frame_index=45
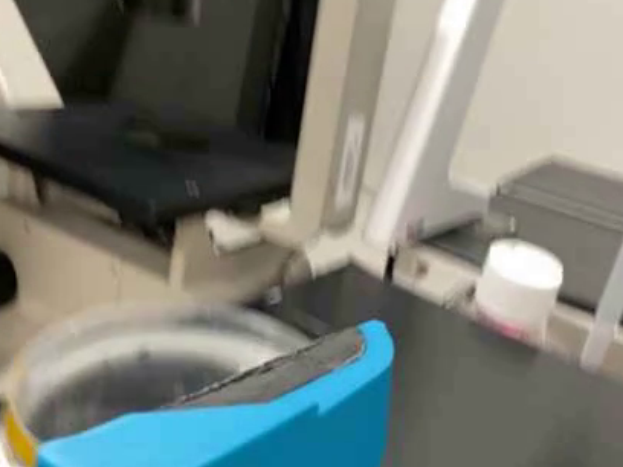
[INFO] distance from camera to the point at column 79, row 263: 18 inches
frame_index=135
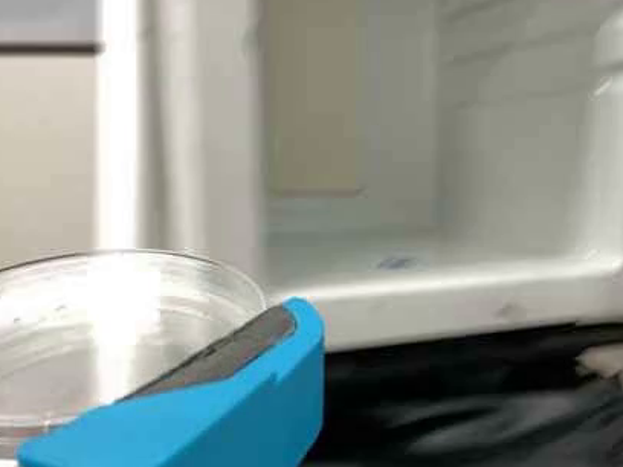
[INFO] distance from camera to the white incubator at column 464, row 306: 17 inches
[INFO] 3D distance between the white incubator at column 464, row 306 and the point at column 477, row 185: 10 inches
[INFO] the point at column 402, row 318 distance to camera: 16 inches
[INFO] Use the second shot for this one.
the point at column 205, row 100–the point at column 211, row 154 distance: 1 inch
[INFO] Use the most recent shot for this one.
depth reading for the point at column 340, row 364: 17 inches
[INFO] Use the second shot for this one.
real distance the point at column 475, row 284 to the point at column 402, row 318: 2 inches
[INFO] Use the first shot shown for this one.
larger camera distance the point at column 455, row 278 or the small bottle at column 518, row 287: the point at column 455, row 278
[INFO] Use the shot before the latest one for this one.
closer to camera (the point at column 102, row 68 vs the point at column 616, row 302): the point at column 616, row 302
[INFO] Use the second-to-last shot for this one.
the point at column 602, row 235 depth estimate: 23 inches
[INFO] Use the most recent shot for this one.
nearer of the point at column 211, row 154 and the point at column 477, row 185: the point at column 211, row 154
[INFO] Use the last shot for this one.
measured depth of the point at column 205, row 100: 15 inches
